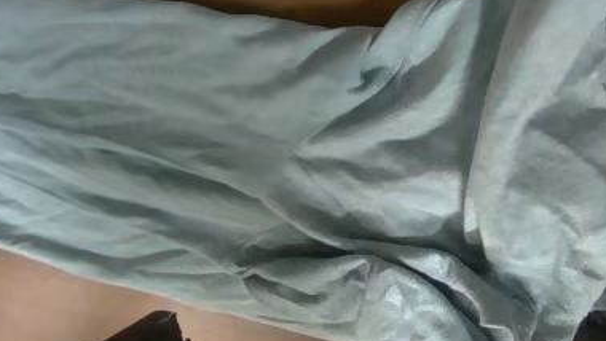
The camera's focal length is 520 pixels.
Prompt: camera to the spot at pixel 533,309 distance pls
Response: approximately 20.1 centimetres

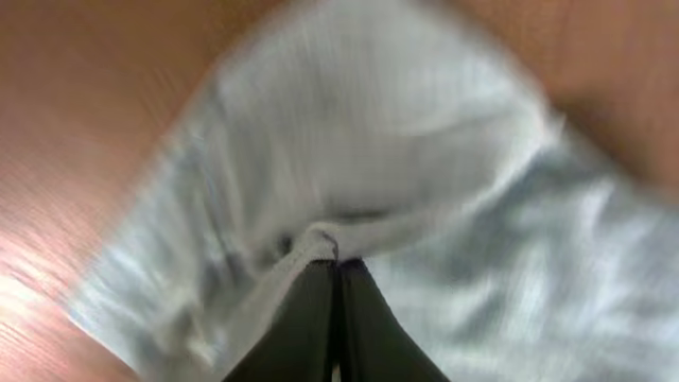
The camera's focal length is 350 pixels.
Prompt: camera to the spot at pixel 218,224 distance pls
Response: approximately 15.8 centimetres

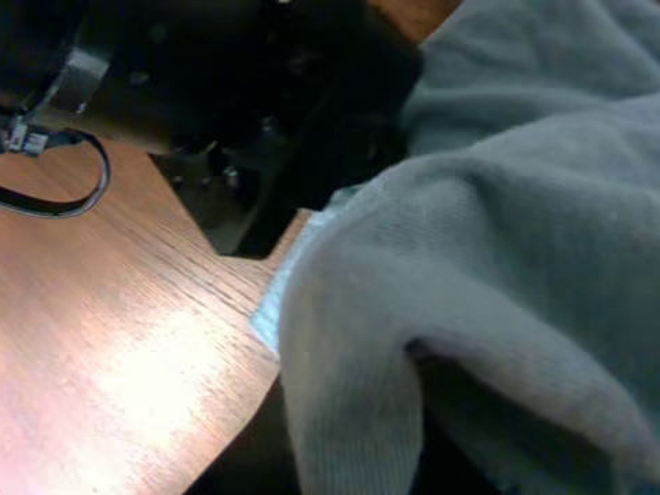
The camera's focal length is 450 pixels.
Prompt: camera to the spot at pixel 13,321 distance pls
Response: approximately 39.0 centimetres

